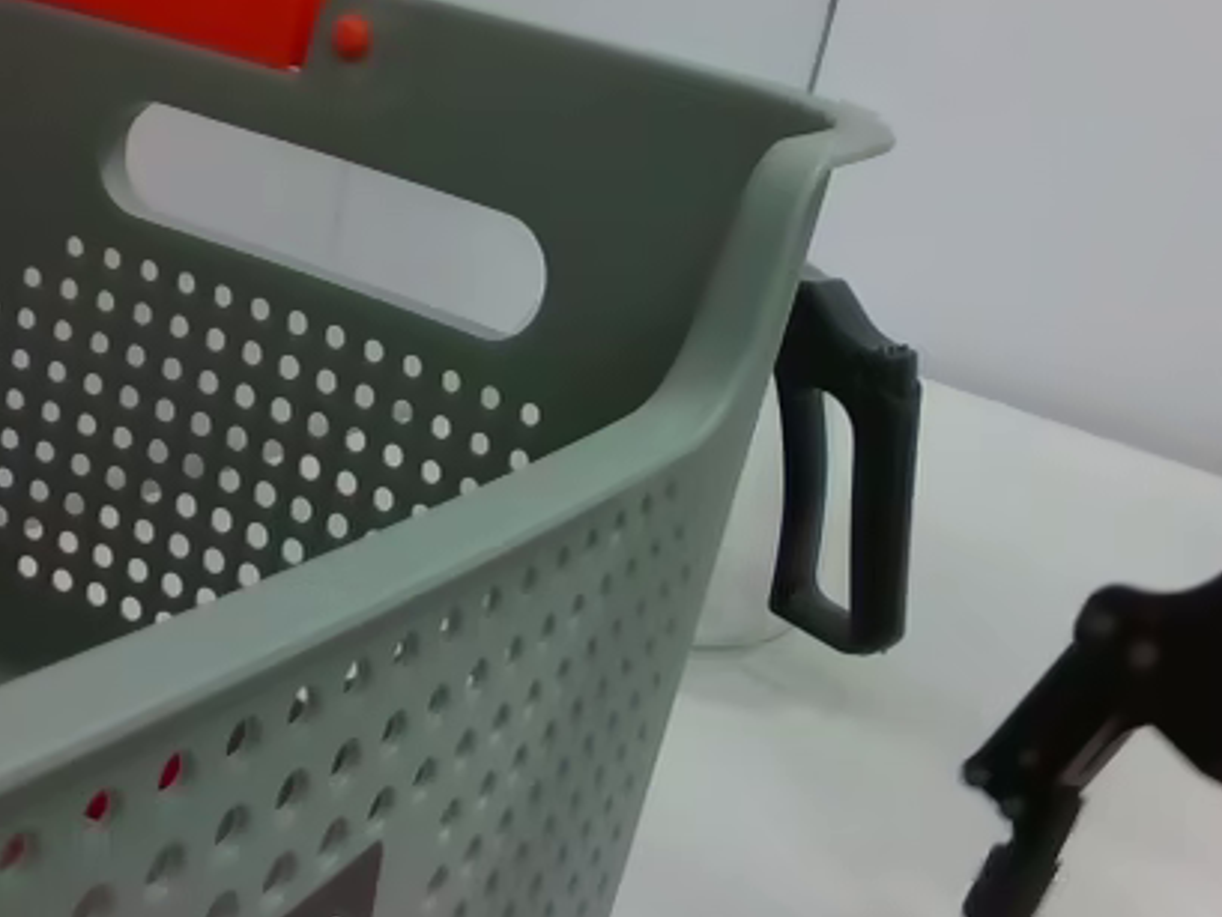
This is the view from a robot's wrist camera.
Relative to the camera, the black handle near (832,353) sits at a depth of 0.513 m.
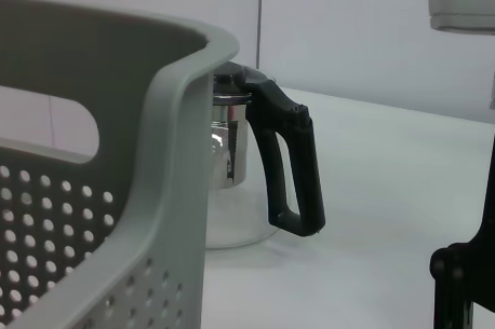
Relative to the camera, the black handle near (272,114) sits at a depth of 0.422 m.
